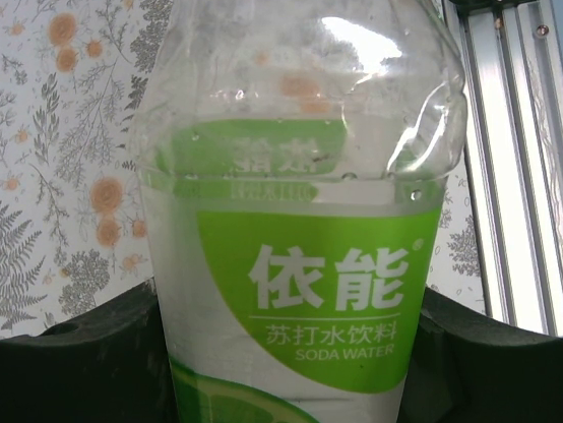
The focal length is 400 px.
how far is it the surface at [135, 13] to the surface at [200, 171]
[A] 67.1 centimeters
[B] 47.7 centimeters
B
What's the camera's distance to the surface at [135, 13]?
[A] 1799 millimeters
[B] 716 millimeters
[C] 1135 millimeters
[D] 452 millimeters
D
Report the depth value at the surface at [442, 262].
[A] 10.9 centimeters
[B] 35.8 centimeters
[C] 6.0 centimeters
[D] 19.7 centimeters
B
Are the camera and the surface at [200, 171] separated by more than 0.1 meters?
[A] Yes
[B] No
B
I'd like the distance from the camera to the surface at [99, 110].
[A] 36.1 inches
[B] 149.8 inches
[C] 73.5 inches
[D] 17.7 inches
D
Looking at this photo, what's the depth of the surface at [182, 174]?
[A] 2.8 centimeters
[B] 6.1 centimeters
B
